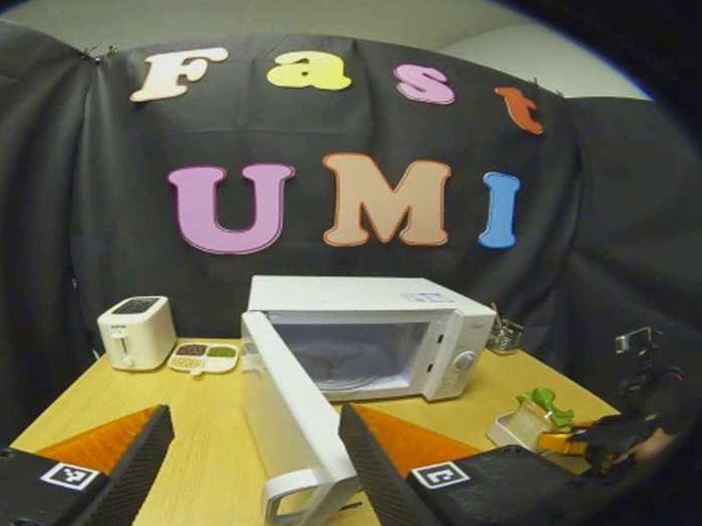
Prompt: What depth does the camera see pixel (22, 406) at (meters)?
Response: About 0.411 m from the camera.

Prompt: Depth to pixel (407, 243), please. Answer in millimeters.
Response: Estimated at 877 mm.

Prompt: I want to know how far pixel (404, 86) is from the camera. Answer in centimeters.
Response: About 77.2 cm from the camera.

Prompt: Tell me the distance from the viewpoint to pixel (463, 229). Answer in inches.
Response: The camera is 35.6 in from pixel (463, 229).

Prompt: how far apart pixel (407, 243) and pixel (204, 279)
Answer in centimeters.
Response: They're about 55.5 cm apart.

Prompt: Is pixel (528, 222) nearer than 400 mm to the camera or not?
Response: no

